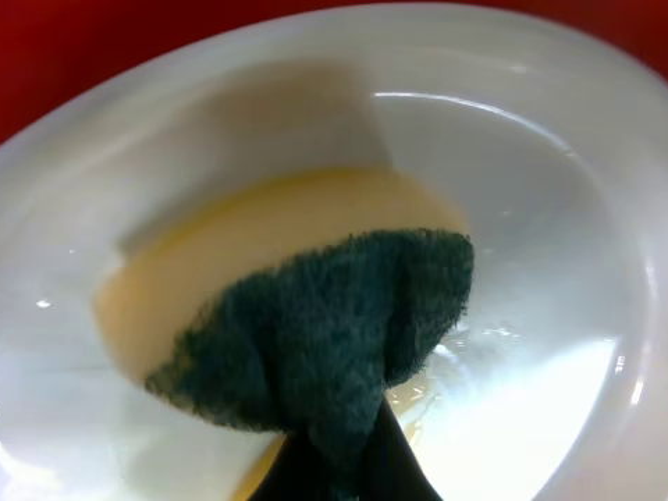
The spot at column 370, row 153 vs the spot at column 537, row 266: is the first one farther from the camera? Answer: no
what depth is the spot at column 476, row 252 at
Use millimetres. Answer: approx. 98 mm
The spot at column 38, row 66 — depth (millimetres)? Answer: approx. 65 mm
